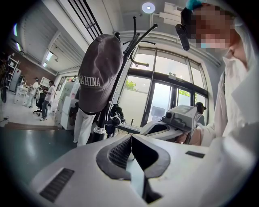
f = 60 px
As far as I can tell, the point at (133, 120) is five feet from the camera.
Measured from the camera, the farther of the rack pole near (117, 80) and the point at (129, 131) is the point at (129, 131).
The distance between the lens and the point at (180, 100) is six feet.
Measured point to point, the point at (129, 131) and the cap near (99, 72) are five feet apart.
